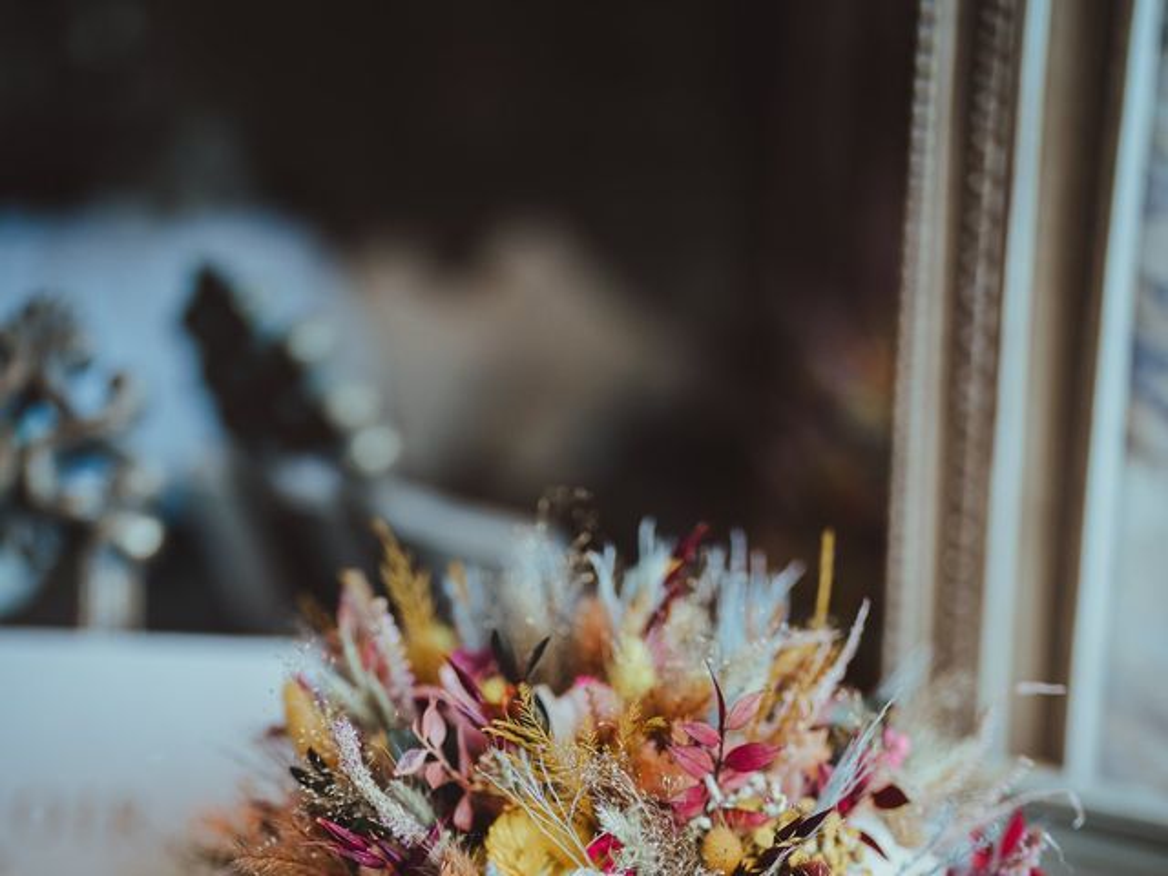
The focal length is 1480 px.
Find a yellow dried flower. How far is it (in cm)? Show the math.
Location: (415, 608)
Edge pixels: (378, 521), (437, 679)
Size in pixels = √((437 - 378)² + (679 - 521)²) = 169 px
True size ≈ 6.0 cm
Distance from the camera = focal length · true size / size in pixels = 1480 · 6.0 / 169 = 52.5 cm
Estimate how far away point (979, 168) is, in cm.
64.6
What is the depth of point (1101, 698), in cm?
66.8
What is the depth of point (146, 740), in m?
0.658
